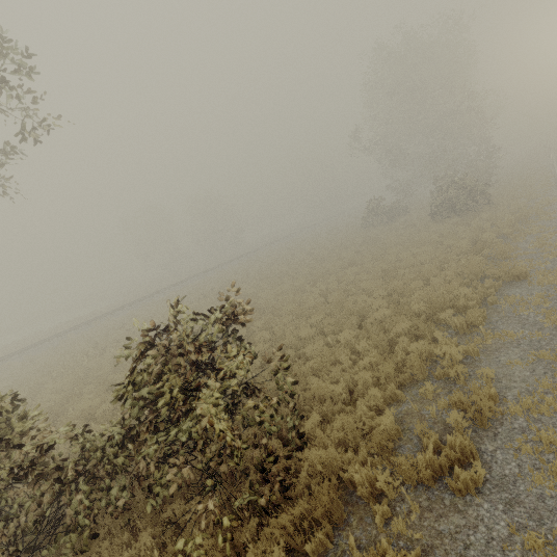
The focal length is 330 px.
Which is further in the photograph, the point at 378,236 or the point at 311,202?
the point at 311,202

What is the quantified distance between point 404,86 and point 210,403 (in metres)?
34.9

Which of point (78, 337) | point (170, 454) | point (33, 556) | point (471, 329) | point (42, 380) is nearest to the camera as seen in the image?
point (170, 454)

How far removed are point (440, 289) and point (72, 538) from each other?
12.0 metres

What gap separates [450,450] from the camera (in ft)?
17.6

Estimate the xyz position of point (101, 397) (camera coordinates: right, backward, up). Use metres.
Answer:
(-6.49, -12.70, -4.34)

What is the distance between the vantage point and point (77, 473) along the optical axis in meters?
6.12

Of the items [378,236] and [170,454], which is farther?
[378,236]

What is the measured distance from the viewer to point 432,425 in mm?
6223

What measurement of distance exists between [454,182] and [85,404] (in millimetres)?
25833

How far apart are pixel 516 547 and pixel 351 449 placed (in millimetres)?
2770

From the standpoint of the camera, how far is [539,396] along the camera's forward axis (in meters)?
5.70

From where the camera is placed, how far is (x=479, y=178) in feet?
102

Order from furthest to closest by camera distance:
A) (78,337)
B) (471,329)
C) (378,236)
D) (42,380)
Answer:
1. (78,337)
2. (378,236)
3. (42,380)
4. (471,329)

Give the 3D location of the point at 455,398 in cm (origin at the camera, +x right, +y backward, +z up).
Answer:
(339, -633, -228)

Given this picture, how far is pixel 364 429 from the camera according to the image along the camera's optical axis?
703 cm

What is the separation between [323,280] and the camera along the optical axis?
19760 mm

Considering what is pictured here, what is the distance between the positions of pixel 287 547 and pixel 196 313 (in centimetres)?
403

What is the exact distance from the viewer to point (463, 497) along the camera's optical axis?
477 cm

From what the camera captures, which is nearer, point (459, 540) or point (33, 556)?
point (459, 540)

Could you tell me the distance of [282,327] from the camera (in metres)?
13.8
